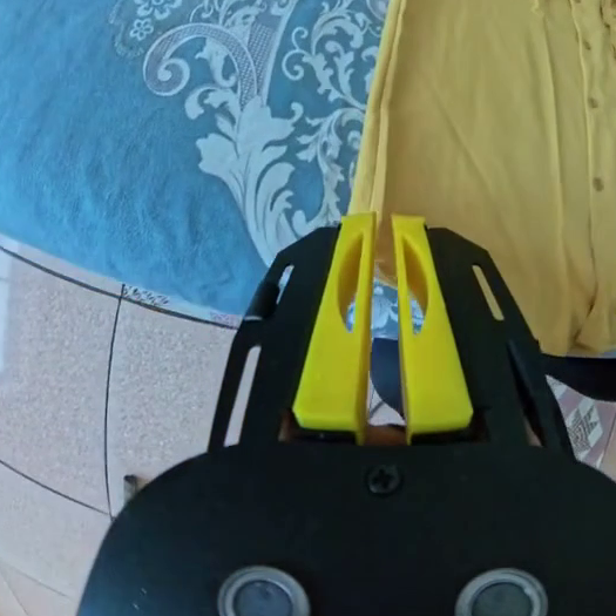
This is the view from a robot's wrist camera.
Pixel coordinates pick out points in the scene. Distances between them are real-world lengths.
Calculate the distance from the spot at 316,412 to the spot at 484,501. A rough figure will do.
~4 centimetres
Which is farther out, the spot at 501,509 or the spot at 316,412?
the spot at 316,412
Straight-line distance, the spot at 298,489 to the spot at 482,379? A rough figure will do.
~4 centimetres
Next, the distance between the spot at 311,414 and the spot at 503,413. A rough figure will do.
~4 centimetres
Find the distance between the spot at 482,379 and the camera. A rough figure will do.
~7 centimetres
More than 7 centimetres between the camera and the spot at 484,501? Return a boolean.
false
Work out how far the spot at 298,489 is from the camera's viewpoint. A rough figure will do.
~6 centimetres
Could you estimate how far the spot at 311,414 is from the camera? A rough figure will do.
~7 centimetres
